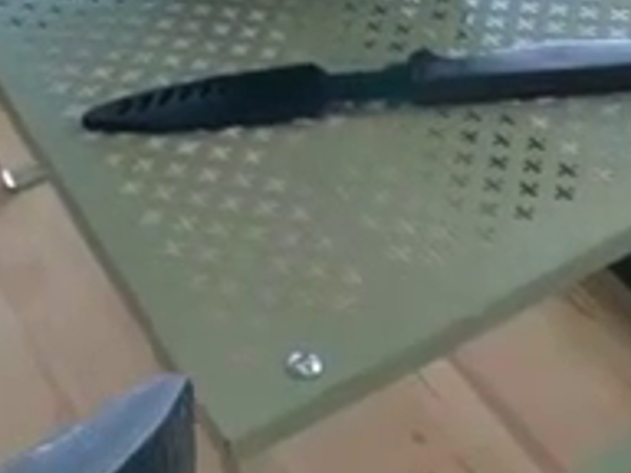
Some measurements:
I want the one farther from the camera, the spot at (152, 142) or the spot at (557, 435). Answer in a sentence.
That would be the spot at (557, 435).

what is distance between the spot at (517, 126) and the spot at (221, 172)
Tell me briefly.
Looks like 99mm.

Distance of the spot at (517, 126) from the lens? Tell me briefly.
About 354mm.

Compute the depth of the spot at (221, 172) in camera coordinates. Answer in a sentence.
The depth is 348mm.

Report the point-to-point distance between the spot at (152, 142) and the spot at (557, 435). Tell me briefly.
Estimated: 210mm.

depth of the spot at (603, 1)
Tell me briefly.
396mm.

